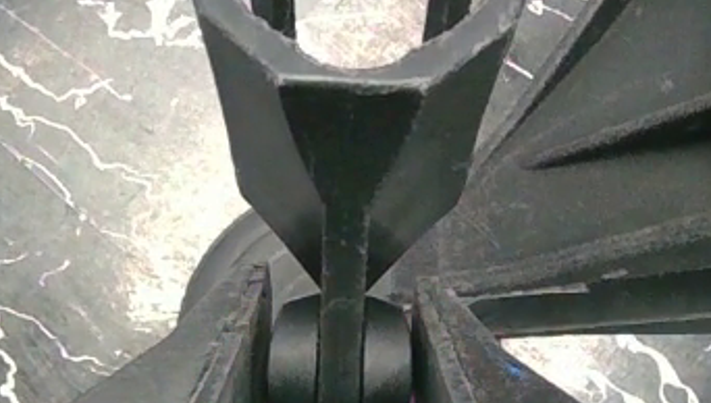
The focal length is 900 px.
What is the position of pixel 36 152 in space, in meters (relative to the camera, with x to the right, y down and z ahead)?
(-0.119, -0.018, 0.334)

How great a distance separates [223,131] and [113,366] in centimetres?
9.5

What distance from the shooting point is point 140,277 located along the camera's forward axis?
330 mm

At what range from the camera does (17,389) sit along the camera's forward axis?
320mm

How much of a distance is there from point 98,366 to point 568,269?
0.215 meters

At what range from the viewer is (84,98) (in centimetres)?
33.8

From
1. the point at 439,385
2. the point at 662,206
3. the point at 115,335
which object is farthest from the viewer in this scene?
the point at 115,335

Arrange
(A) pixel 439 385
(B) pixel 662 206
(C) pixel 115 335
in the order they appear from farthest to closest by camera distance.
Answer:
1. (C) pixel 115 335
2. (B) pixel 662 206
3. (A) pixel 439 385

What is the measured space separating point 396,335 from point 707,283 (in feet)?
0.312

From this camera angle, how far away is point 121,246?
0.331 meters

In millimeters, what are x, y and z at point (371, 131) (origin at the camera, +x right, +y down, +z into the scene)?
(2, -7, 96)

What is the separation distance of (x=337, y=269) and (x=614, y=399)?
0.253 m

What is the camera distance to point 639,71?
0.168 metres

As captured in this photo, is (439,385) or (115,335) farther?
(115,335)

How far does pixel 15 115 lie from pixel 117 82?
3.9cm

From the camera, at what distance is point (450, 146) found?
4.18 inches

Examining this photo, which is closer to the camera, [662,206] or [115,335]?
[662,206]

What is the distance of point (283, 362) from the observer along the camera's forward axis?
0.394 ft

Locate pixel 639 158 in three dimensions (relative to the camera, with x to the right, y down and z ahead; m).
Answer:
(0.051, -0.008, 0.163)

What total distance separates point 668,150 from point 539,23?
0.208m

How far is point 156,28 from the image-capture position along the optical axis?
0.344m

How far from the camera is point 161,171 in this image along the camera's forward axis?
33.6cm
